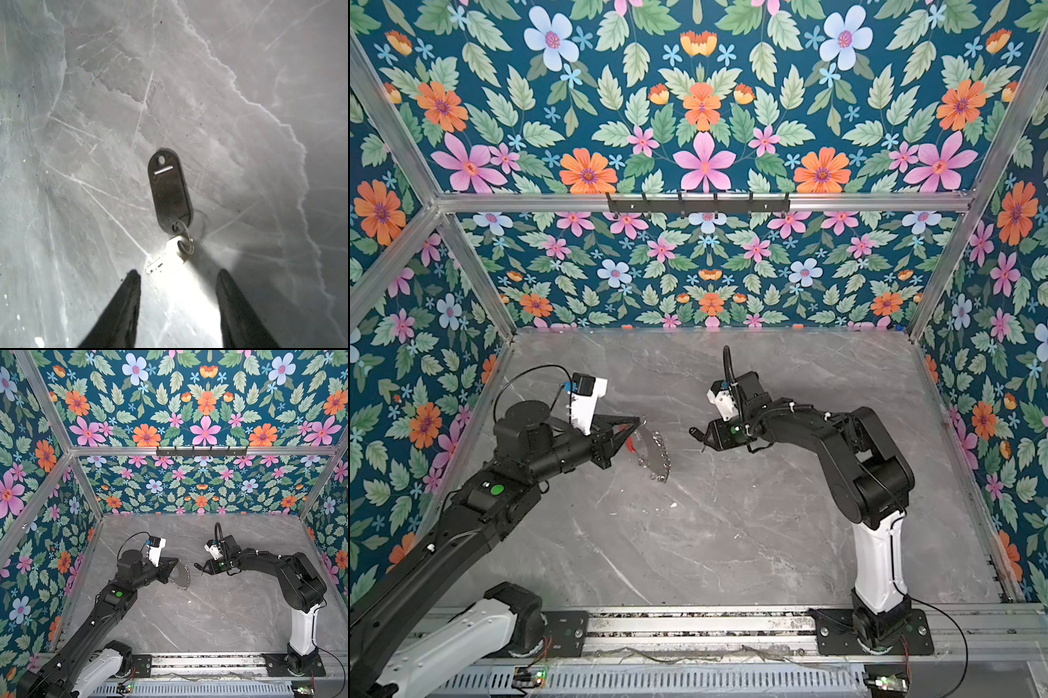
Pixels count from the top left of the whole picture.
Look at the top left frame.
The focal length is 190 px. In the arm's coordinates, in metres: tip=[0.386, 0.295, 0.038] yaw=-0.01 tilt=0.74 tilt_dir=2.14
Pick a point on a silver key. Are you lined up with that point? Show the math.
Silver key: pixel (171, 254)
Going straight down, the gripper lands at: (174, 278)
Error right in the image ≈ -0.012 m
Error up in the image ≈ 0.005 m
Image right, in the arm's axes = (cos(yaw), sin(yaw)) = (cos(-0.01), sin(-0.01)) = (1.000, -0.010)
Image up, in the arm's axes = (-sin(yaw), cos(yaw)) = (0.010, 1.000)
Move = error right · image right + error up · image up = -0.012 · (1.000, -0.010) + 0.005 · (0.010, 1.000) = (-0.012, 0.005) m
Goal = tip + move = (0.386, 0.295) + (-0.012, 0.005) = (0.374, 0.300) m
Length of the move = √((-0.012)² + 0.005²) = 0.013 m
Lined up (within 0.02 m)? 0.013 < 0.02, so yes
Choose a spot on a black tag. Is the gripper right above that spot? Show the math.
Black tag: pixel (169, 193)
Going straight down, the gripper lands at: (174, 278)
Error right in the image ≈ -0.011 m
Error up in the image ≈ 0.039 m
Image right, in the arm's axes = (cos(yaw), sin(yaw)) = (cos(-0.01), sin(-0.01)) = (1.000, -0.010)
Image up, in the arm's axes = (-sin(yaw), cos(yaw)) = (0.010, 1.000)
Move = error right · image right + error up · image up = -0.011 · (1.000, -0.010) + 0.039 · (0.010, 1.000) = (-0.011, 0.039) m
Goal = tip + move = (0.386, 0.295) + (-0.011, 0.039) = (0.375, 0.334) m
Length of the move = √((-0.011)² + 0.039²) = 0.041 m
Lined up (within 0.02 m)? 0.041 ≥ 0.02, so no
